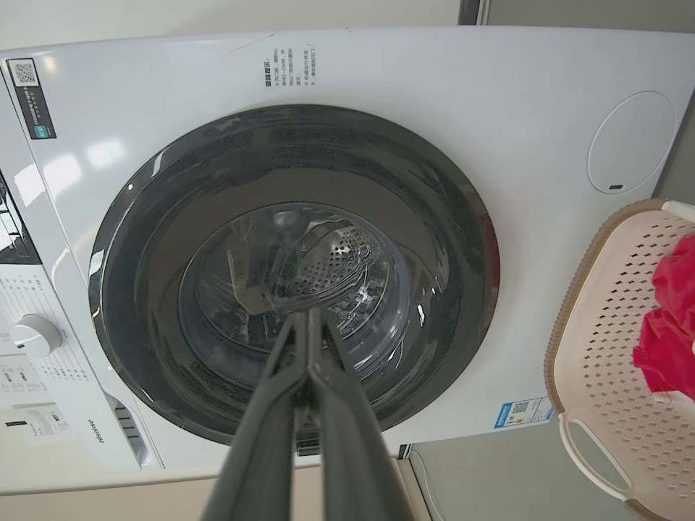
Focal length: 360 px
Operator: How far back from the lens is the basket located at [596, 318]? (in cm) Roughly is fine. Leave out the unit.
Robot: 48
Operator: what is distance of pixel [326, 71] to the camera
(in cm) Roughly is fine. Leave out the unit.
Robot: 35
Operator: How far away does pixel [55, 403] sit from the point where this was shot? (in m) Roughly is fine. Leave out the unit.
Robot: 0.51
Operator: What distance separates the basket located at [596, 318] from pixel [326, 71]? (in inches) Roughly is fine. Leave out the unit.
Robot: 17
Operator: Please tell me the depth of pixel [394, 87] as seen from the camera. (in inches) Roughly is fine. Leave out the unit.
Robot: 15
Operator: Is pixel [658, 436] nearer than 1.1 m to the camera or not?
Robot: Yes.
